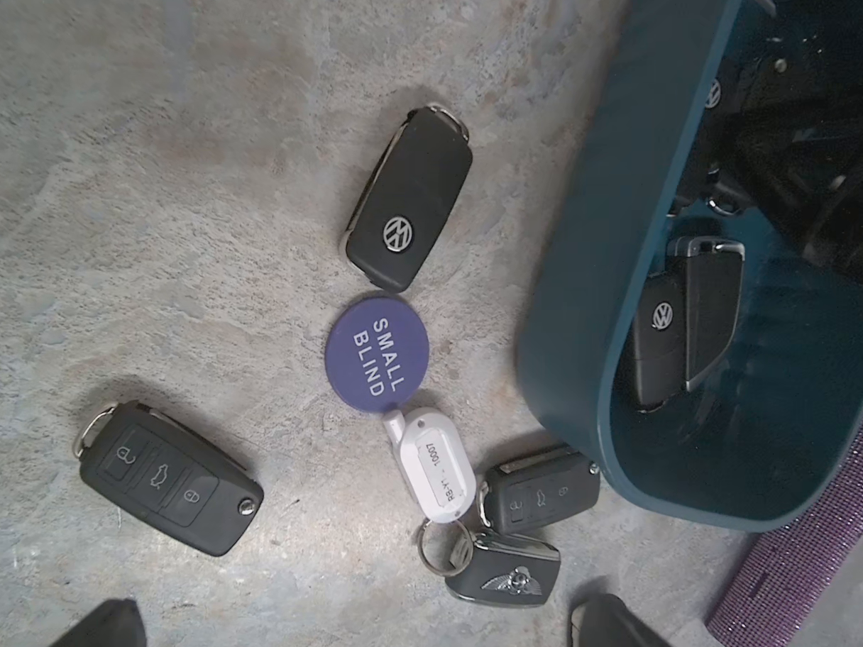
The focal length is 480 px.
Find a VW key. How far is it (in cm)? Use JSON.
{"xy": [413, 196], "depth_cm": 18.2}
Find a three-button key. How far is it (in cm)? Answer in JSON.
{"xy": [167, 483], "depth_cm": 17.0}
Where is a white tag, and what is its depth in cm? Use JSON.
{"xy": [433, 469], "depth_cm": 21.3}
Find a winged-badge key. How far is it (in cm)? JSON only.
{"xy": [509, 571], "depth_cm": 23.2}
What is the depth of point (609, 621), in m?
0.08
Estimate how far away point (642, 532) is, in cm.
28.6
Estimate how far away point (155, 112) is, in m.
0.16
